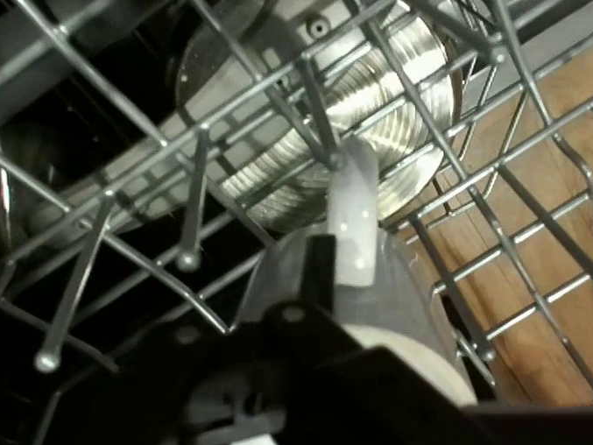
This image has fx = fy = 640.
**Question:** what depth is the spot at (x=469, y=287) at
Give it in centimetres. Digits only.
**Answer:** 105.2

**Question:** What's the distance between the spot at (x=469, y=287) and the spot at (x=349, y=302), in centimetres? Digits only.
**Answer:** 92.4

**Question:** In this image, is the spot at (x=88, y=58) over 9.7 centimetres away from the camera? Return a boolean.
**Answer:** True

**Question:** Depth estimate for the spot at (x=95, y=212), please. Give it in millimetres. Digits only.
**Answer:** 238

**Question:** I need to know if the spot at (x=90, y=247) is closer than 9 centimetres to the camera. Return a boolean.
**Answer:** False

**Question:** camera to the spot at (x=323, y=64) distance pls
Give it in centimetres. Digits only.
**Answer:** 23.7

